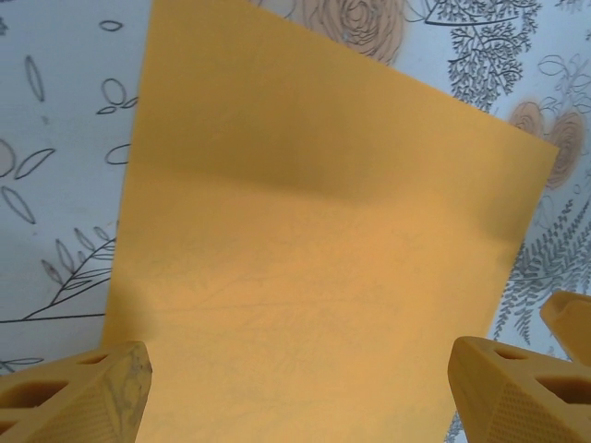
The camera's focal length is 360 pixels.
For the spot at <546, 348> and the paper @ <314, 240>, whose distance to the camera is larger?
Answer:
The spot at <546, 348>
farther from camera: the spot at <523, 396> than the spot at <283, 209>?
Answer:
No
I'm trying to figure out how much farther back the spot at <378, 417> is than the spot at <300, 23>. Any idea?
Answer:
7.6 cm
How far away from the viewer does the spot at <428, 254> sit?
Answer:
15.5 cm
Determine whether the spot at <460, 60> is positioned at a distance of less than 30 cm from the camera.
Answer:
Yes
